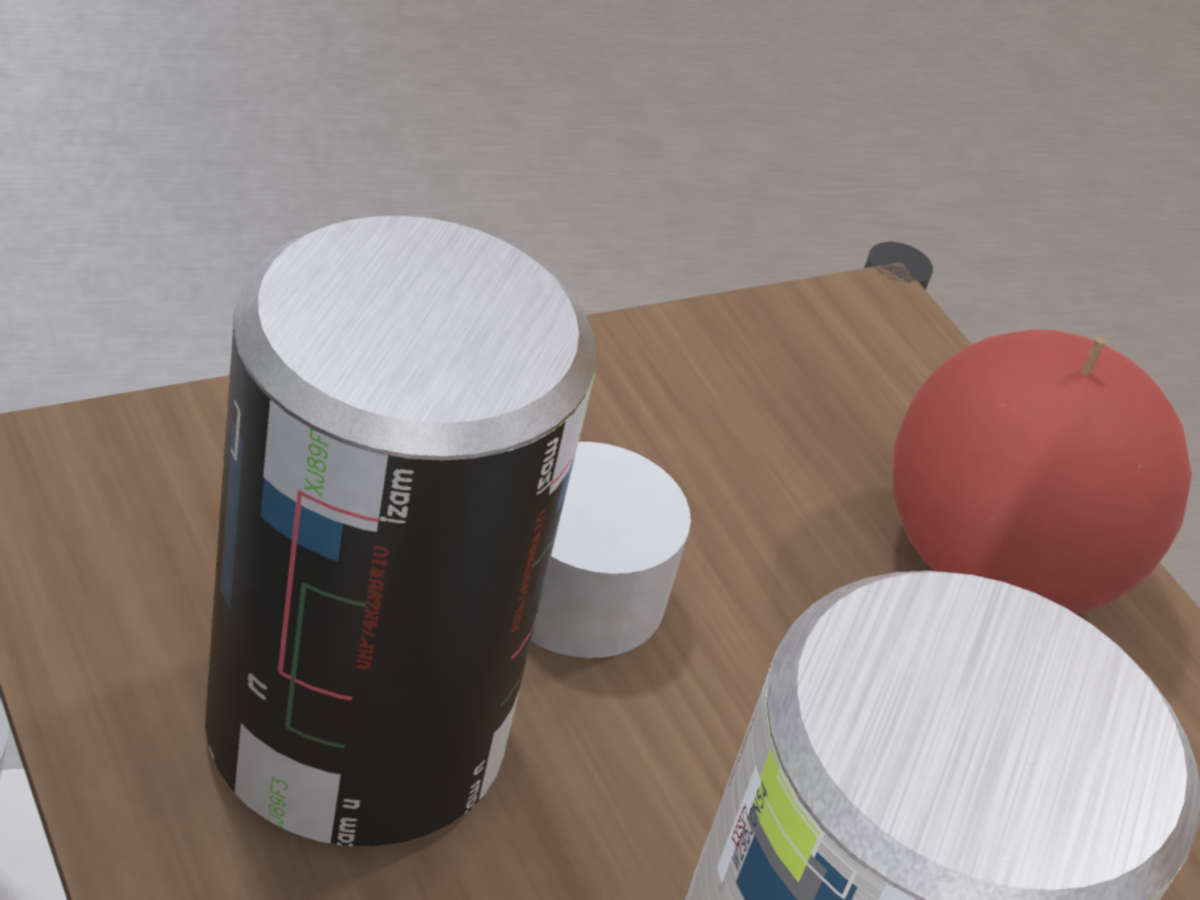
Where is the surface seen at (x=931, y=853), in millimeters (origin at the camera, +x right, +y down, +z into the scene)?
(51, 62, 298)

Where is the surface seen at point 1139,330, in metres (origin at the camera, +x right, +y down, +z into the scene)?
(0.661, -0.146, 2.383)

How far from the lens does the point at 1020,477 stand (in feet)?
1.49

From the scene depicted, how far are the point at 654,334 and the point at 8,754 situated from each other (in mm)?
1229

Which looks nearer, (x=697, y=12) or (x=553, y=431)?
(x=553, y=431)

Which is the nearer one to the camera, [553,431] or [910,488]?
[553,431]

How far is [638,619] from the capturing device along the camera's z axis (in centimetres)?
45.8

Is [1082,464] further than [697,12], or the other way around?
[697,12]

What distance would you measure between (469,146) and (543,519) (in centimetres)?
209.0

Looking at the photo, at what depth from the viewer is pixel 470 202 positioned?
2324 mm

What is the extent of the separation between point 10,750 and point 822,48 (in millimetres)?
1597

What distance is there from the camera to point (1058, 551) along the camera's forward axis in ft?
1.50

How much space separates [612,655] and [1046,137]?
7.699 feet

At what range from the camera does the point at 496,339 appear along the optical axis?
350mm

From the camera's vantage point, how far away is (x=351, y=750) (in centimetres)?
38.4

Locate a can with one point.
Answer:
(386, 521)

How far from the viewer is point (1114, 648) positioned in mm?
338

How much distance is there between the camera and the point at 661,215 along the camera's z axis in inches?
93.56
